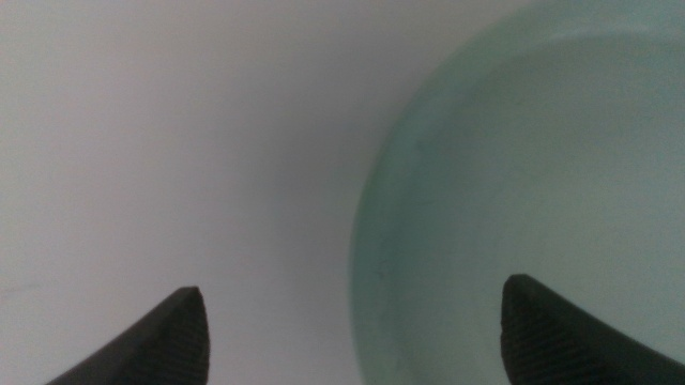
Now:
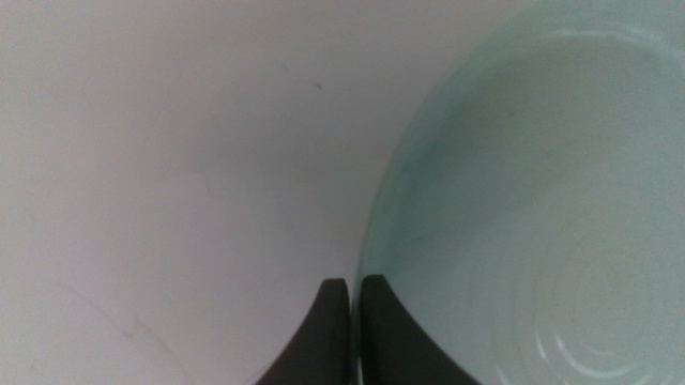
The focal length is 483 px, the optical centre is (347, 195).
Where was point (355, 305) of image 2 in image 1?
on the gripper
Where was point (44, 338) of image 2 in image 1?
out of view
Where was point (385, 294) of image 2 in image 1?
on the gripper
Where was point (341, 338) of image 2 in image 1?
on the gripper
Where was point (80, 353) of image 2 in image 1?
out of view
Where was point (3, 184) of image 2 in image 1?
out of view
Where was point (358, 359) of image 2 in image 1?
on the gripper
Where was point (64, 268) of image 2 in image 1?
out of view
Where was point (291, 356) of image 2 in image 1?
on the gripper
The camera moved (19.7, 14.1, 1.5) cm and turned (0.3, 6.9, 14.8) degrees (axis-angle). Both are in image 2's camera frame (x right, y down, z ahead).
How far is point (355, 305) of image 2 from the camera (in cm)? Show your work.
Match in image 1: it moves with the camera, so can't triangulate
Depth ≈ 15.0 cm
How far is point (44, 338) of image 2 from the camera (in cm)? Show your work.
Match in image 1: out of view, so can't triangulate
Depth ≈ 15.4 cm
